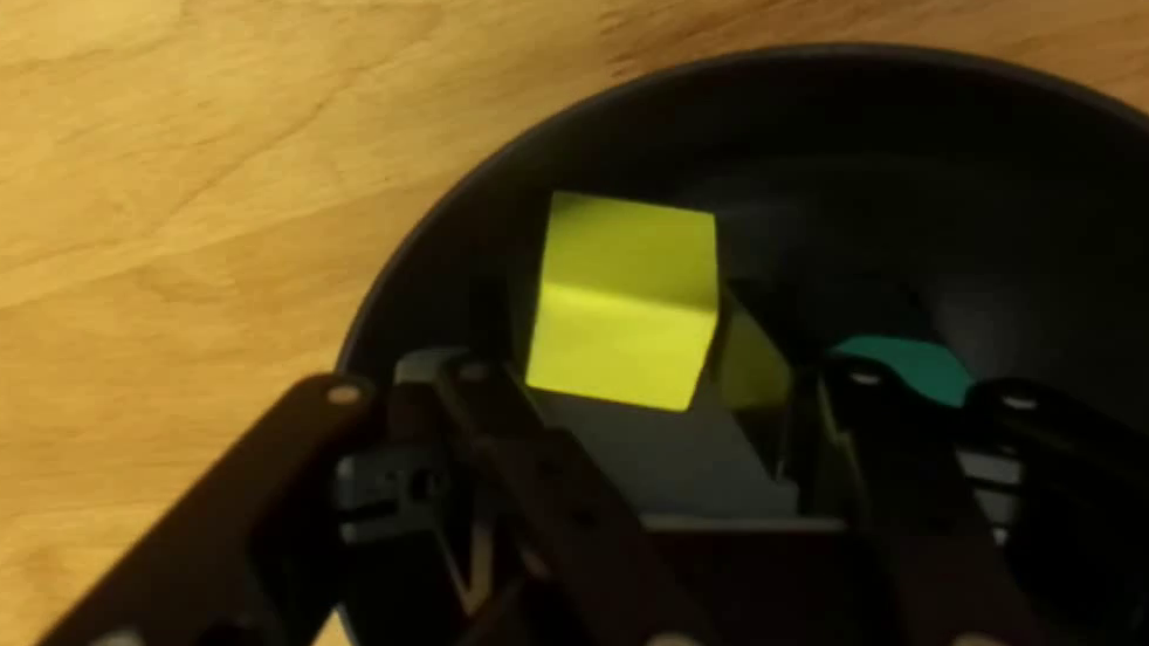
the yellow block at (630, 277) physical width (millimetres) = 32
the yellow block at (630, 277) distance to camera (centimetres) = 15.8
